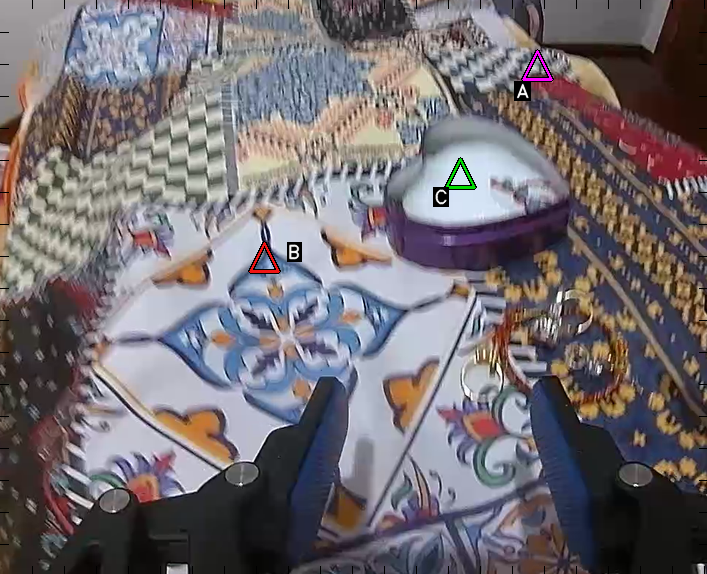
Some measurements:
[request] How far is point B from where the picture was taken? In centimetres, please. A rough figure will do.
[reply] about 24 cm
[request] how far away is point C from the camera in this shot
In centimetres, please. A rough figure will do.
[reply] about 25 cm
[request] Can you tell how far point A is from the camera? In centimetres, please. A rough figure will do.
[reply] about 42 cm
